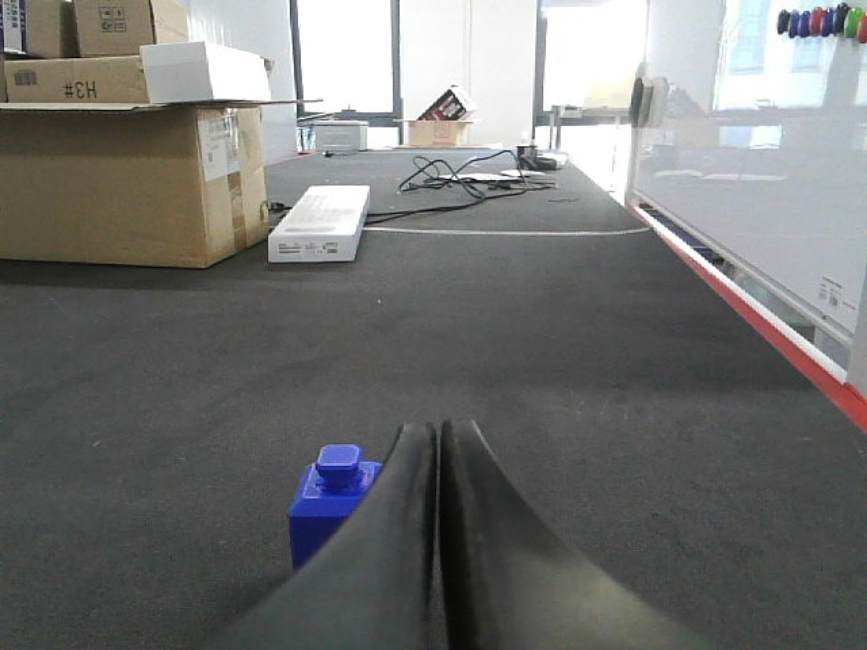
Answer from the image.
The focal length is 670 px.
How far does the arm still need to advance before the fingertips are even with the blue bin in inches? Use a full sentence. Moving straight along its axis, the tool tip reaches the level of the blue bin after 6.9 in.
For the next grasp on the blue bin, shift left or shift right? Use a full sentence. To line up with the blue bin, the gripper must shift left.
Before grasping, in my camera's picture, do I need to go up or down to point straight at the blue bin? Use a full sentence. To face the blue bin head-on, the arm should shift in its camera frame down.
